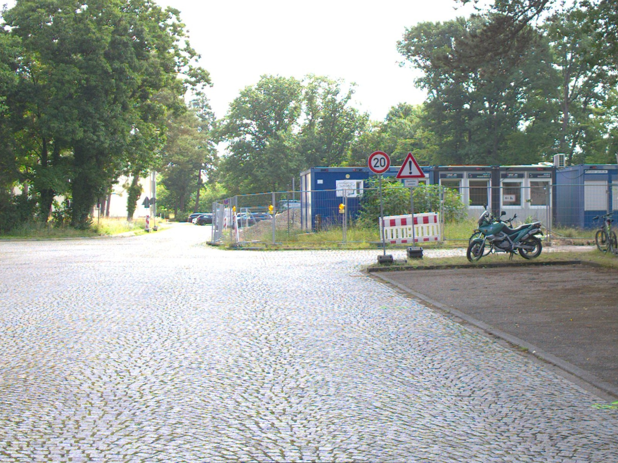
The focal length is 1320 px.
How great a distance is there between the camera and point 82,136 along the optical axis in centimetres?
7874

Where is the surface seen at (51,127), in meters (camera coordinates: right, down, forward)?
(-15.45, -6.23, 79.25)

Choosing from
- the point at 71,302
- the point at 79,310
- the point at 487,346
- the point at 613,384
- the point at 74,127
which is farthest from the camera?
the point at 74,127

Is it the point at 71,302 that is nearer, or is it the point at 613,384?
the point at 613,384

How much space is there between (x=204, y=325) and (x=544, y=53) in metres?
25.7

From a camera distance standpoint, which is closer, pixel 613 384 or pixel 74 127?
pixel 613 384

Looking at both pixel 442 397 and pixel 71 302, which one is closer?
pixel 442 397

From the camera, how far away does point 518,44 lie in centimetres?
3820

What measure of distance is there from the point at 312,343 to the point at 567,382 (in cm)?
382

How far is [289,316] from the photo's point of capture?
19338 mm

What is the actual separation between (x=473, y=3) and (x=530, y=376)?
2863 cm

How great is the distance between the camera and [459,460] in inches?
330

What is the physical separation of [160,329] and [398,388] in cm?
550

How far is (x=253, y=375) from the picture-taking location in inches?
482

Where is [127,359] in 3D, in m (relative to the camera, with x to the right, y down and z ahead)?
(-1.83, 1.28, 13.31)

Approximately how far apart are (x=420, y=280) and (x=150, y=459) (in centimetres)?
2166

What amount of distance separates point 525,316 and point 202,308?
494cm

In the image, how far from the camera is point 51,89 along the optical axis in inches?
3121

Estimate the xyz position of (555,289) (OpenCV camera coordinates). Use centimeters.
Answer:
(465, 108, 2499)

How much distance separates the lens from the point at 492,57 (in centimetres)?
3871

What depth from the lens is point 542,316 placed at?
19.2 metres

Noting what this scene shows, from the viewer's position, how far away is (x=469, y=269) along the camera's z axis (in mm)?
33769

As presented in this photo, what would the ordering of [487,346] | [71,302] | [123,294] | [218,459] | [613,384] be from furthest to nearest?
[123,294] → [71,302] → [487,346] → [613,384] → [218,459]
